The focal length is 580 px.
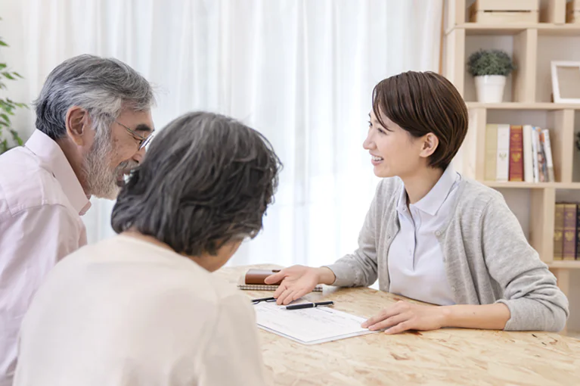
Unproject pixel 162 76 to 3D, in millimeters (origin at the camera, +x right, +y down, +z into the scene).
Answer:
(-755, -685, 3404)

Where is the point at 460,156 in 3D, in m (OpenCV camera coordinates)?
(1.01, -0.22, 3.41)

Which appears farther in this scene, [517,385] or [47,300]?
[517,385]

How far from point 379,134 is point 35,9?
94.6 inches

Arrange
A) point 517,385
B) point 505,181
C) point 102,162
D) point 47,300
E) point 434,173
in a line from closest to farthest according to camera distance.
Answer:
point 47,300 → point 517,385 → point 102,162 → point 434,173 → point 505,181

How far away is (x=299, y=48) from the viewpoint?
3.42 m

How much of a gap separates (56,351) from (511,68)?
3.11 meters

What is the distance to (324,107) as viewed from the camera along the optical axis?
348 cm

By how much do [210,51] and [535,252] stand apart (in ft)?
7.79

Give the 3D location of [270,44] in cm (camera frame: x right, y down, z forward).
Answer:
(-12, -88, 343)

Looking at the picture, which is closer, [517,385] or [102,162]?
[517,385]

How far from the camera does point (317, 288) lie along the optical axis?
5.90ft

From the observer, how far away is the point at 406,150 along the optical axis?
1.86 metres

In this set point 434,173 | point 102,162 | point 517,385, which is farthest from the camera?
point 434,173

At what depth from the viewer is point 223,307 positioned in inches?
27.5

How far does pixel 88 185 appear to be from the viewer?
159 cm

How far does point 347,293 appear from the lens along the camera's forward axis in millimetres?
1806

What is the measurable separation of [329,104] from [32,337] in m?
2.87

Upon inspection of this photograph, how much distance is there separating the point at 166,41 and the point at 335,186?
1.32m

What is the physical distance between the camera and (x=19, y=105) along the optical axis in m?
3.09

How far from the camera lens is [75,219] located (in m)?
1.27

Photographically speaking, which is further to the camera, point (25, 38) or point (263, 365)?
point (25, 38)

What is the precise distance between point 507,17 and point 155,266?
304cm
